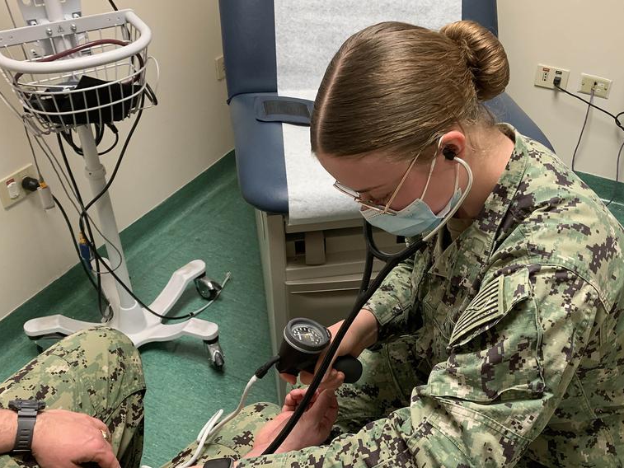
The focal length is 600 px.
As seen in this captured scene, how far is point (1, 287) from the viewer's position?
1708 mm

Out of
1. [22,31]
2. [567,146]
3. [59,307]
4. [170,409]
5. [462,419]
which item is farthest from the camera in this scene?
[567,146]

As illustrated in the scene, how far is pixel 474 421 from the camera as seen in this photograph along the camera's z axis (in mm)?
695

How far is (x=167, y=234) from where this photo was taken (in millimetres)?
2200

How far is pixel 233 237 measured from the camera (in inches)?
85.9

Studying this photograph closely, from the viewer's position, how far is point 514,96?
2.21 meters

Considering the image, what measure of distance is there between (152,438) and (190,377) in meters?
0.21

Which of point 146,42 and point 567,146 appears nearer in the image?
point 146,42

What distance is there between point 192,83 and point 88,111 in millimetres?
1032

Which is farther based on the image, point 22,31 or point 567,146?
point 567,146

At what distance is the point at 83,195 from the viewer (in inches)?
74.2

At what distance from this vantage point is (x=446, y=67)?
2.41 feet

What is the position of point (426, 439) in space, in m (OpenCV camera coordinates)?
(0.14, 0.25, 0.72)

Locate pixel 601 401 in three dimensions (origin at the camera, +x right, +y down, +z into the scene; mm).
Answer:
(400, 232, 821)

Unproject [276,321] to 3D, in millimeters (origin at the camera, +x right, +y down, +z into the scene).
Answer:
(-86, 212, 1448)

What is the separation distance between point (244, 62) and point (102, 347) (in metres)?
0.92

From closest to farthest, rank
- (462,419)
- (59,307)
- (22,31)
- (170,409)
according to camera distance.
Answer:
(462,419), (22,31), (170,409), (59,307)

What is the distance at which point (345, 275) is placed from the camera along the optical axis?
1.39 m

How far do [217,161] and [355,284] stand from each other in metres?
1.25

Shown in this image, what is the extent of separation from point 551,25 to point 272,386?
152cm

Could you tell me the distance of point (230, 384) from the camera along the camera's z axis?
164 centimetres

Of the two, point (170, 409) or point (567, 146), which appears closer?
point (170, 409)

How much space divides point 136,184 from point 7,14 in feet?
2.28
